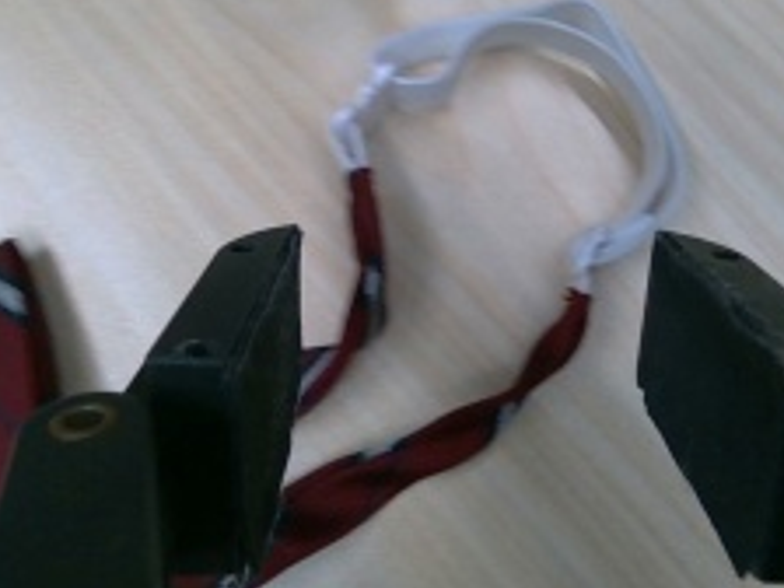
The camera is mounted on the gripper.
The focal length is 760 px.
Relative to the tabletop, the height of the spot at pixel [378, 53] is 0.0 cm.
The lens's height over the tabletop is 15.8 cm.
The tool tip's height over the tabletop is 4.6 cm.
